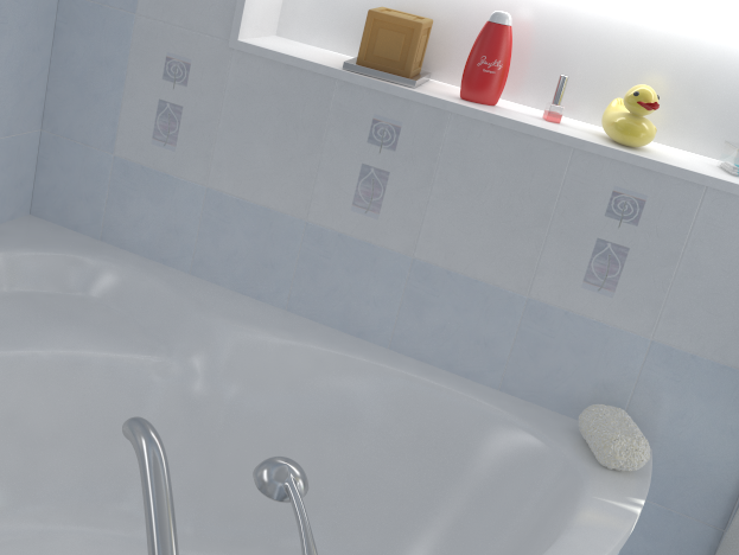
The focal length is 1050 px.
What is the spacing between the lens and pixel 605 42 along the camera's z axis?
2.19 meters

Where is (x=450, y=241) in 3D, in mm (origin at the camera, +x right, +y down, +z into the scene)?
(167, -76, 2213)

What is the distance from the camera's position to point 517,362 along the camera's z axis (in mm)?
2230

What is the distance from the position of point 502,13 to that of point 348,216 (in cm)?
53

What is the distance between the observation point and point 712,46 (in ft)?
6.99

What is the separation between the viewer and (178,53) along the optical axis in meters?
2.31

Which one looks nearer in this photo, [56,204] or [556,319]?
[556,319]

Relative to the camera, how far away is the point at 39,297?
234cm

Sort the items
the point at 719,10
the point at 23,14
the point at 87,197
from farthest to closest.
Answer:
1. the point at 87,197
2. the point at 23,14
3. the point at 719,10

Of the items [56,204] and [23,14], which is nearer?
[23,14]

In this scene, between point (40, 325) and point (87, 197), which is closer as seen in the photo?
point (40, 325)

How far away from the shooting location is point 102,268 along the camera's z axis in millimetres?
2409

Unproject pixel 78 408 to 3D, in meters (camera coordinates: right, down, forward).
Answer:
(-0.60, 0.27, 2.16)

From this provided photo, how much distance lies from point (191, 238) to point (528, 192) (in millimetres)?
790

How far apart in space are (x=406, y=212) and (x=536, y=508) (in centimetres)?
65

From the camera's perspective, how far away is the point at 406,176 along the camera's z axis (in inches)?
86.9

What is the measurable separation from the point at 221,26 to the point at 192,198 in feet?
1.30

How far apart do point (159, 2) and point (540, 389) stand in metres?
1.18

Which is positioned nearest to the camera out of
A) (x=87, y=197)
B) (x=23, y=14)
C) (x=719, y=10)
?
(x=719, y=10)

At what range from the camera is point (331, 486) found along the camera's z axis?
7.34ft

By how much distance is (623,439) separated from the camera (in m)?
2.02

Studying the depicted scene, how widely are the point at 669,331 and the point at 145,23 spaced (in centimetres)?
130

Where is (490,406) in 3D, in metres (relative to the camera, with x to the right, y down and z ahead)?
(0.25, 0.26, 2.20)
